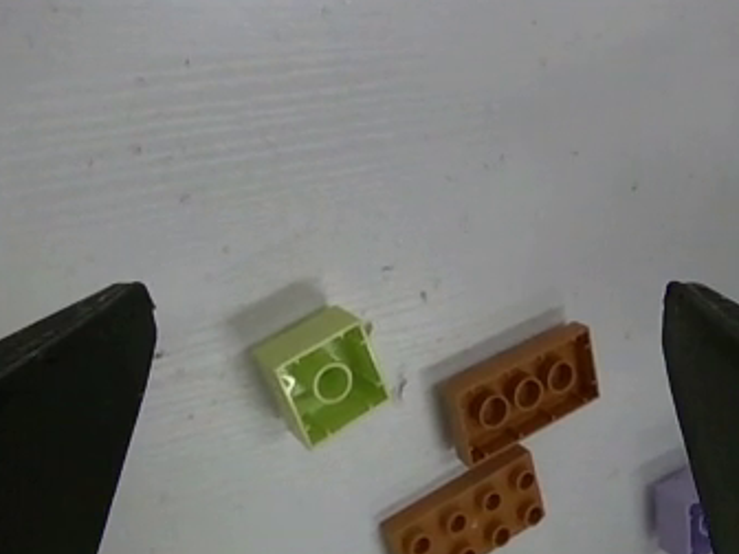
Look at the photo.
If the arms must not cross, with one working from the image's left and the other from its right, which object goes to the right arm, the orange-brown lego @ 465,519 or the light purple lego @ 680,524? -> the light purple lego
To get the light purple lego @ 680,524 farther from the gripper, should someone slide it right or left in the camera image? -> right
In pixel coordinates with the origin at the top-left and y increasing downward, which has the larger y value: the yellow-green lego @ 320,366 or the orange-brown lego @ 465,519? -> the orange-brown lego
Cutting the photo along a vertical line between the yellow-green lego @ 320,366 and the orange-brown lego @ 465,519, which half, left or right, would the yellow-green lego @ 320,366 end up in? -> left
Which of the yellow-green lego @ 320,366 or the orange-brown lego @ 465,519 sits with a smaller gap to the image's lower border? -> the orange-brown lego
